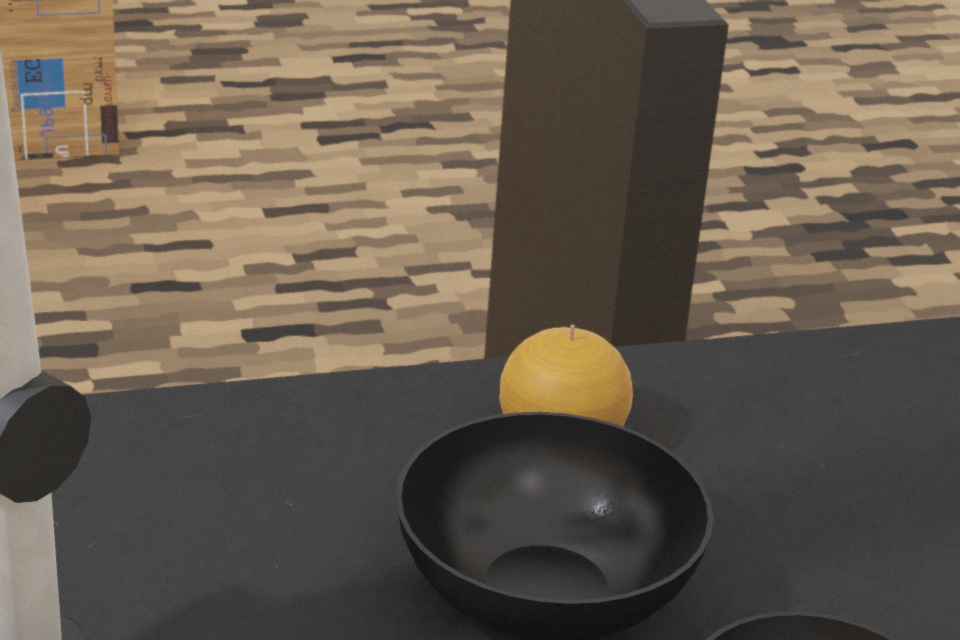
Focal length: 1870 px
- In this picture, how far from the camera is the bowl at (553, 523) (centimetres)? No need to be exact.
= 111
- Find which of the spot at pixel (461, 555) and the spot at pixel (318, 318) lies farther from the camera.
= spot at pixel (318, 318)
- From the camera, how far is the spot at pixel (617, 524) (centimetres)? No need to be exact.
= 110
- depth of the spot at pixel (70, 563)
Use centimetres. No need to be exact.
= 106
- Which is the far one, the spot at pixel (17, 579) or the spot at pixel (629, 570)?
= spot at pixel (629, 570)
